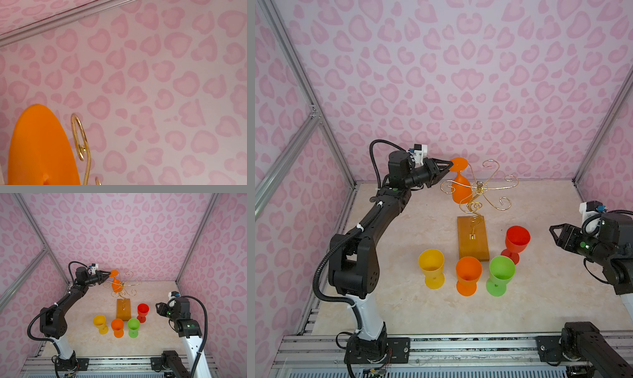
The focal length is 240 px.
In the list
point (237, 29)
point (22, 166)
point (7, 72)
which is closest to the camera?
point (22, 166)

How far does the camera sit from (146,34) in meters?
0.79

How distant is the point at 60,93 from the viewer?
30.29 inches

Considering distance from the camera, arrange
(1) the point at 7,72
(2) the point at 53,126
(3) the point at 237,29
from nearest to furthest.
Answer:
1. (2) the point at 53,126
2. (1) the point at 7,72
3. (3) the point at 237,29

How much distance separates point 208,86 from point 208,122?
0.327 ft

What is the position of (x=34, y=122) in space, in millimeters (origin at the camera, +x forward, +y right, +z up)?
(108, -42, -14)

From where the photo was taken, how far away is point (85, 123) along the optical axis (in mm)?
784

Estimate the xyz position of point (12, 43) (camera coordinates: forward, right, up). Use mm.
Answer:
(731, -372, 157)

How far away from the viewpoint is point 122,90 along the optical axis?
793 millimetres

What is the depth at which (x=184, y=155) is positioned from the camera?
0.82 m

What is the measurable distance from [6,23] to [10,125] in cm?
33.2

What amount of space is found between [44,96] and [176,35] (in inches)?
17.63

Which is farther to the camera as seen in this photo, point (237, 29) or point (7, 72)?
point (237, 29)

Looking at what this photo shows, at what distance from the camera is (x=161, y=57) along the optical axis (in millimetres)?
801

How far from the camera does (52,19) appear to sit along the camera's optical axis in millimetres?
725

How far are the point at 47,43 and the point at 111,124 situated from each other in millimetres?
325

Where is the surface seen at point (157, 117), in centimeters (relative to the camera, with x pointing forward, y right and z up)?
(80.9, 8.9, -7.0)

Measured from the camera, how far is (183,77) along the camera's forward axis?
812mm

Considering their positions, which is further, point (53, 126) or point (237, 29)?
point (237, 29)

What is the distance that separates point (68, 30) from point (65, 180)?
69.5cm

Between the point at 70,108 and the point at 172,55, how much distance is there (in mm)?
349

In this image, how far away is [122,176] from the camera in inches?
31.62
